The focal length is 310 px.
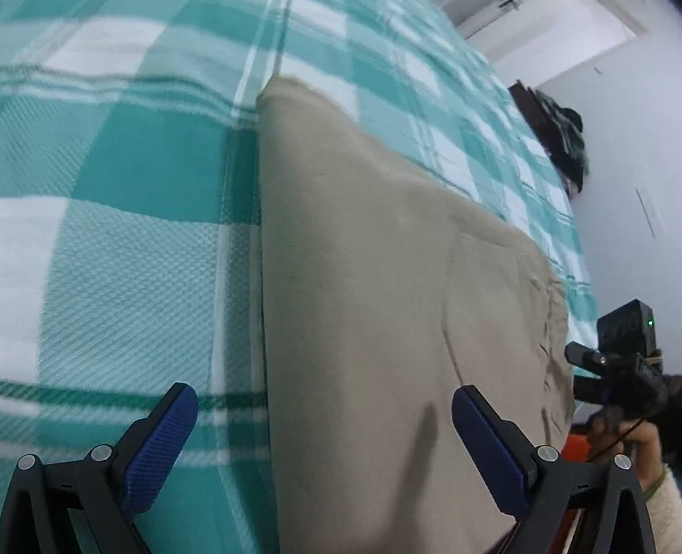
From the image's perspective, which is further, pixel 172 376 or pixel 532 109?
pixel 532 109

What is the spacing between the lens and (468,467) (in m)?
0.111

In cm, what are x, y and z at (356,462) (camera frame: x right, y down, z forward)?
(0.6, 5.9, 8.6)

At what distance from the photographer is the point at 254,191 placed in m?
0.142

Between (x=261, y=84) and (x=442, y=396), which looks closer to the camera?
(x=442, y=396)

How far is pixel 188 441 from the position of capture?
3.41 inches

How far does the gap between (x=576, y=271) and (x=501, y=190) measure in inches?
15.20

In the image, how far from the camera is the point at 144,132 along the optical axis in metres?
0.117

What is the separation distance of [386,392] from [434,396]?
0.027 metres

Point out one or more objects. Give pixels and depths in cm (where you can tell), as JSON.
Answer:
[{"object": "khaki pants", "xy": [378, 349], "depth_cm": 10.7}, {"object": "teal-and-white checked bed cover", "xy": [92, 278], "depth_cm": 8.4}, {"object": "sewn back pocket", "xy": [498, 308]}]

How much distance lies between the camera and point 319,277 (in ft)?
0.348

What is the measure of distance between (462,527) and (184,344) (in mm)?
142

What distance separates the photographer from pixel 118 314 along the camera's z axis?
8.6 centimetres

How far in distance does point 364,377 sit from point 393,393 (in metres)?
0.014

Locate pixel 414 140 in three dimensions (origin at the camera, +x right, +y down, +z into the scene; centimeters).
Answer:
(6.9, -12.8, 26.4)

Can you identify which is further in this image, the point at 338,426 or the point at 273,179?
the point at 273,179

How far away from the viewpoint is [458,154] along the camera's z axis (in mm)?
318

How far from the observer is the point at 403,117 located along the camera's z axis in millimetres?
269
